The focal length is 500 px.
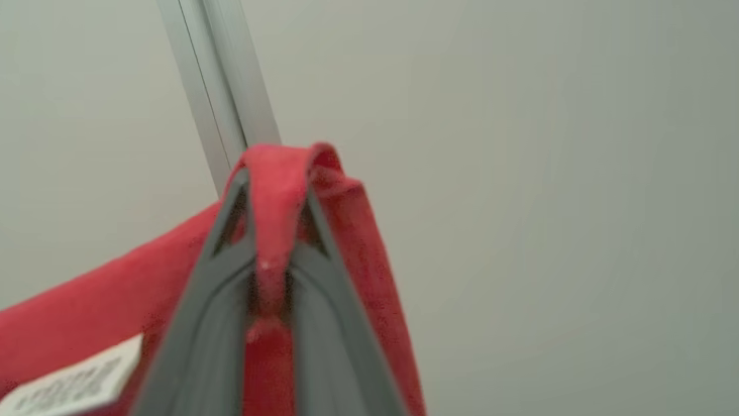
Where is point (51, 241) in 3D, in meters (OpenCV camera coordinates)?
(-0.312, 0.036, 0.444)

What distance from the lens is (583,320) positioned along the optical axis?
437mm

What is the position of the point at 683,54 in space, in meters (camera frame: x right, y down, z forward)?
(0.226, -0.113, 0.388)

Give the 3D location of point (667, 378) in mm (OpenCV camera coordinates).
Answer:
(232, 132, 445)

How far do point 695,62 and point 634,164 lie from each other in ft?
0.273

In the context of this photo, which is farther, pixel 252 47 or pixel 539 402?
pixel 539 402

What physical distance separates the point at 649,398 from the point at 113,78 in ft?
1.758

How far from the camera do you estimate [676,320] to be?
1.424 feet

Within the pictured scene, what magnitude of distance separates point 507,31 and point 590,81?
0.071 metres

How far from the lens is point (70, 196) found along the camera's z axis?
1.438ft

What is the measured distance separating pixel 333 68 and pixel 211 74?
11.7 centimetres

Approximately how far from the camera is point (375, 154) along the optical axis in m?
0.412

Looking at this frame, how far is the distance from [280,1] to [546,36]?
0.696ft

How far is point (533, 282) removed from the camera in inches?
16.94

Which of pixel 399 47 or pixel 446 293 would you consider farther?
pixel 446 293

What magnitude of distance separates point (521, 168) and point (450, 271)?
100mm

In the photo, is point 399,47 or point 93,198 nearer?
point 399,47

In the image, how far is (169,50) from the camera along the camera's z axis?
423 mm

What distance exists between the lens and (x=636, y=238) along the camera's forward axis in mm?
420

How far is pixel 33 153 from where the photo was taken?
43.4cm

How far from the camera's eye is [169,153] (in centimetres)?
43.1
